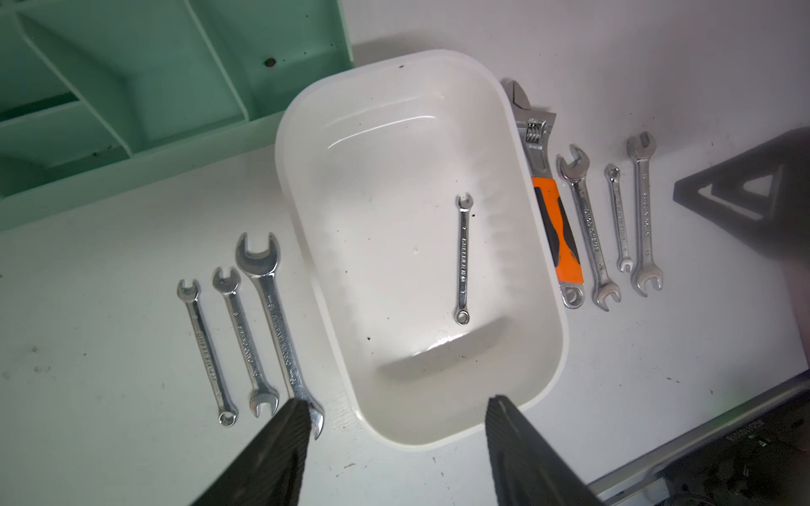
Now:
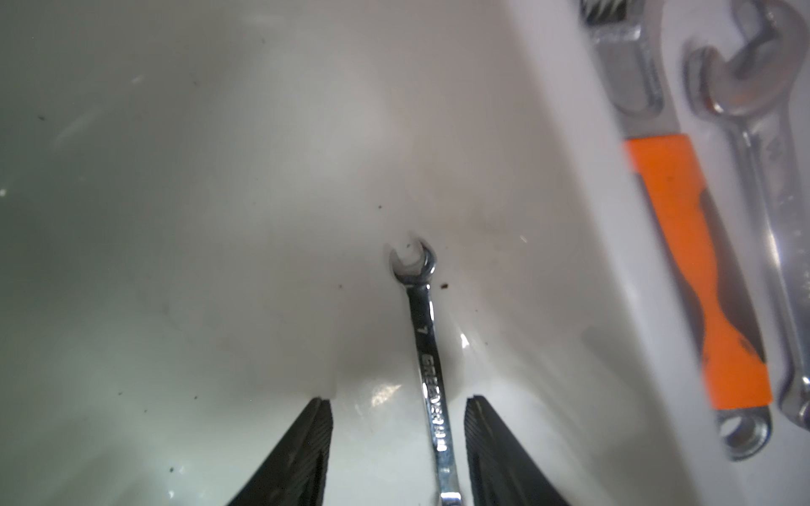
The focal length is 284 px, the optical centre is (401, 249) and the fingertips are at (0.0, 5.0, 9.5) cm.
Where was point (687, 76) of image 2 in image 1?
[557, 164]
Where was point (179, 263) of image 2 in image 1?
[382, 184]
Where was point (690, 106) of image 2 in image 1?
[557, 173]
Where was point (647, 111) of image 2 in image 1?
[542, 170]
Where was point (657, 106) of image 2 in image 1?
[546, 169]
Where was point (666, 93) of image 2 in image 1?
[549, 167]
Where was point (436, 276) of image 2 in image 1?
[472, 210]
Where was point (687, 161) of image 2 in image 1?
[554, 187]
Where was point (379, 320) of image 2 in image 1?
[449, 221]
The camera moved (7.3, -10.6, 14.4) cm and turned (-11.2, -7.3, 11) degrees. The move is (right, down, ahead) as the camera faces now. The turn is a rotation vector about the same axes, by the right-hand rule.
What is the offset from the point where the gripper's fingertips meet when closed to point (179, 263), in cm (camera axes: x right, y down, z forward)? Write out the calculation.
In image 1: (382, 184)
Lens distortion: small
Corrected for the turn = (382, 184) rotated by (11.2, 7.3, -11) degrees = (400, 124)
Parallax in x = 400 - 179 = 221 px
Pixels from centre = 400 - 401 = -1 px
Depth = (focal length · move right - pixels from centre · move ahead) / parallax = (284 · 7.3 - (-1) · 14.4) / 221 = (2073.2 - (-14.4)) / 221 = 2087.6 / 221 = 9.4 cm
Right of the camera = (x - centre x) · depth / focal length = (179 - 401) · 9.4 / 284 = -7.3 cm
Down from the camera = (y - centre y) · depth / focal length = (263 - 249) · 9.4 / 284 = 0.5 cm
Offset = (right, down, depth) - fingertips = (-7.3, 0.5, 9.4) - (0.0, 5.0, 9.5) = (-7.3, -4.5, -0.1) cm
Between the fingers? no
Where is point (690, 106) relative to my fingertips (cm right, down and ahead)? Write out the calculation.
In image 1: (557, 173)
Lens distortion: small
Corrected for the turn = (557, 173) rotated by (11.2, 7.3, -11) degrees = (598, 61)
Parallax in x = 598 - 690 = -92 px
Pixels from centre = 598 - 401 = 197 px
Depth = (focal length · move right - pixels from centre · move ahead) / parallax = (284 · 7.3 - 197 · 14.4) / (-92) = (2073.2 - 2836.8) / (-92) = -763.6 / (-92) = 8.3 cm
Right of the camera ≈ 8.5 cm
Down from the camera ≈ -4.0 cm
Offset = (right, down, depth) - fingertips = (8.5, -4.0, 8.3) - (0.0, 5.0, 9.5) = (8.5, -9.0, -1.2) cm
Between the fingers? no
